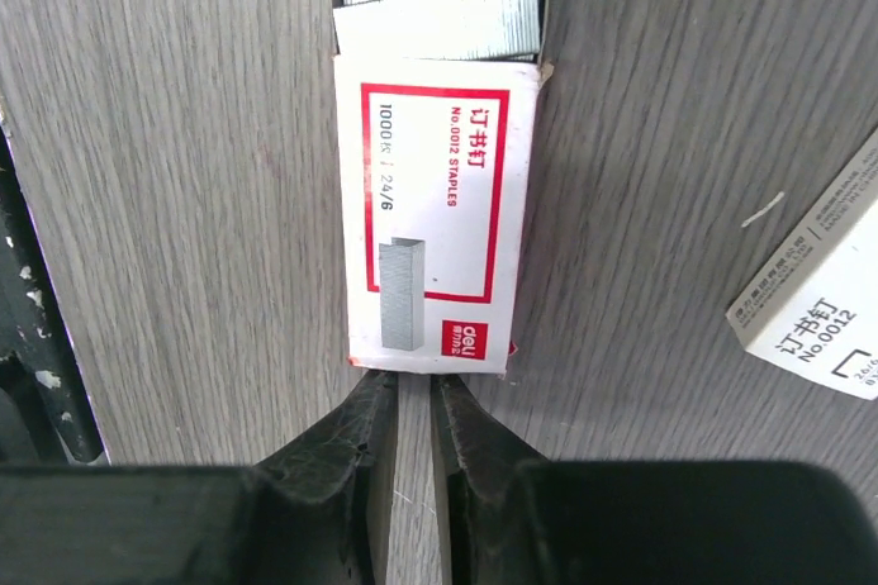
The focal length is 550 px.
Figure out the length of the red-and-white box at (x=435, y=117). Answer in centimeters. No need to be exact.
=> Looks like 7 cm.
